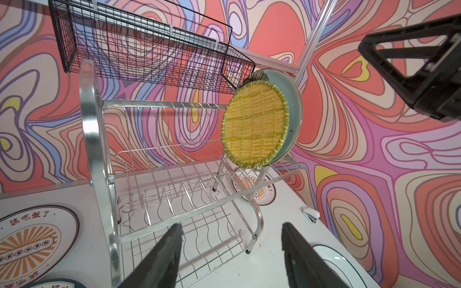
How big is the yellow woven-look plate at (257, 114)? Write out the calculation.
True span ≈ 17.5 cm
Edges: (246, 167), (263, 81)
Apparent span = √((263 − 246)² + (167 − 81)²) = 88 px
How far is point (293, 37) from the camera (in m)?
0.663
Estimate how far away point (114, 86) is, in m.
0.449
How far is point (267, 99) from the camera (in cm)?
33.6
